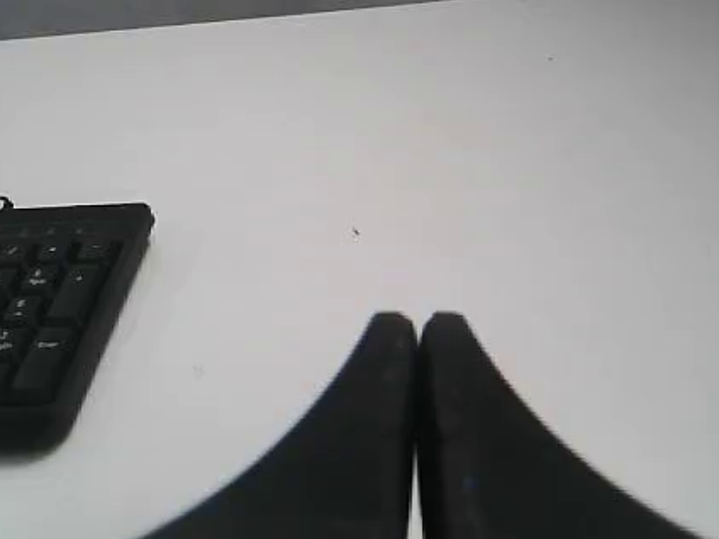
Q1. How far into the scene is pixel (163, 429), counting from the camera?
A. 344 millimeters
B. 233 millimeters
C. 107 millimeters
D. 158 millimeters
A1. A.

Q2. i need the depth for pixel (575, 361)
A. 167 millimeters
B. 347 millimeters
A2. B.

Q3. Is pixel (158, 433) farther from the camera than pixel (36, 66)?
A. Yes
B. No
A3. B.

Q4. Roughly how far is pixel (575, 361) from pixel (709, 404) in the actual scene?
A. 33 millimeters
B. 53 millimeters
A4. B.

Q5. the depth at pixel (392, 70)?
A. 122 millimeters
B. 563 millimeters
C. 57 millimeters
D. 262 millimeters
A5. B.

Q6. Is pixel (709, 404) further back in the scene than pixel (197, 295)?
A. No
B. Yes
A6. A.

